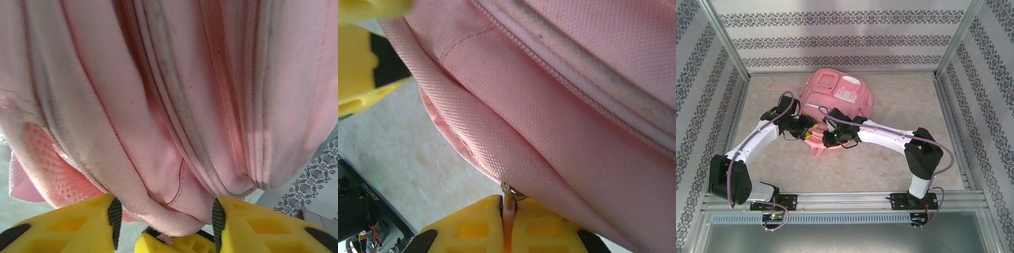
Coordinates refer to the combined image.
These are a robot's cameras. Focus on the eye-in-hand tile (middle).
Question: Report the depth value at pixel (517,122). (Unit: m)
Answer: 0.069 m

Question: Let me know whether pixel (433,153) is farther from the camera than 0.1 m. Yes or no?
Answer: yes

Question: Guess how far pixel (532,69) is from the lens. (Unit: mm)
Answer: 71 mm

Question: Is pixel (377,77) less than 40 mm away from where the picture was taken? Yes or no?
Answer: no

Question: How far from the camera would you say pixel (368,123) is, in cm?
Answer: 31.0 cm

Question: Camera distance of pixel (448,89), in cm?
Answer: 7.6 cm

